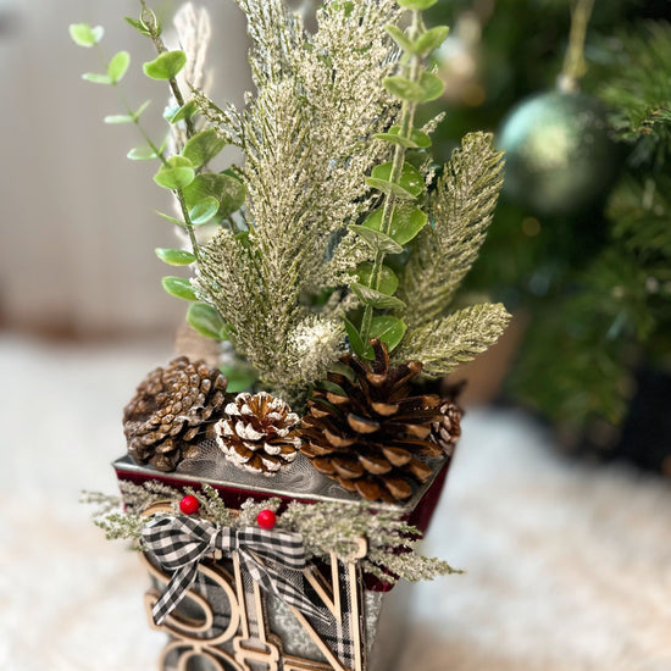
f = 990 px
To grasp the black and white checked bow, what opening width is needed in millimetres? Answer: 71
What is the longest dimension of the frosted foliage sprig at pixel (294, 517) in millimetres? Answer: 166
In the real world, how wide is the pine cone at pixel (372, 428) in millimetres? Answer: 62
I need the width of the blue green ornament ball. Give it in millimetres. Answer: 78
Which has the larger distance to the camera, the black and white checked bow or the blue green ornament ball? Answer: blue green ornament ball
